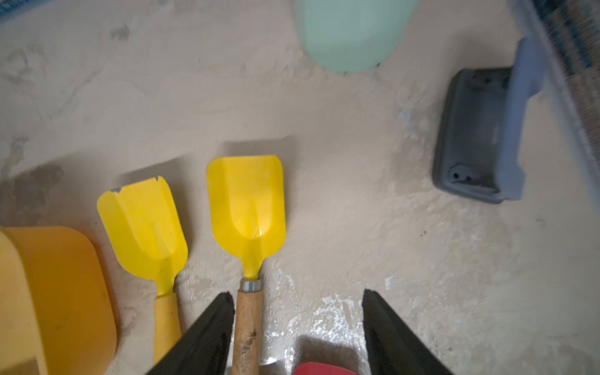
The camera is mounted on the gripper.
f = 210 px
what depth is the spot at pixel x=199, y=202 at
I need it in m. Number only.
0.217
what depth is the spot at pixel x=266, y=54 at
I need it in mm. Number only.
222
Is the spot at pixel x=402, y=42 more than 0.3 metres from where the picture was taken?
No
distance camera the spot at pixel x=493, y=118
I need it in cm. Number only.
18.0
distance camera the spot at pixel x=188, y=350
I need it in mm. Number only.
64
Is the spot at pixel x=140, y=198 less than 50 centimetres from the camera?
Yes
